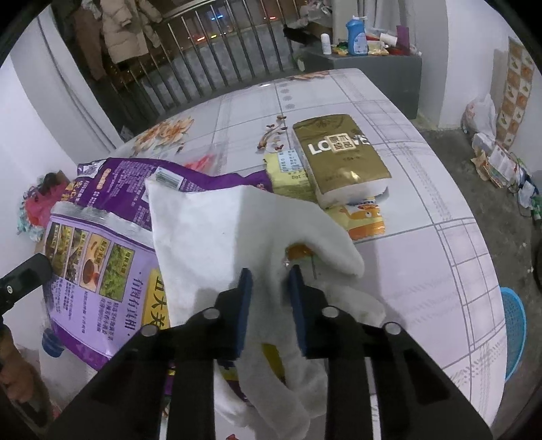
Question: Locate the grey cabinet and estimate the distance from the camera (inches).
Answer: (372, 64), 24.2 in

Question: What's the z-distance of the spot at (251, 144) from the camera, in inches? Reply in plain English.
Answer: The camera is 8.8 in from the spot at (251, 144).

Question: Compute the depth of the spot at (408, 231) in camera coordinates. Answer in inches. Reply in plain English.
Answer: Maybe 4.9 in.

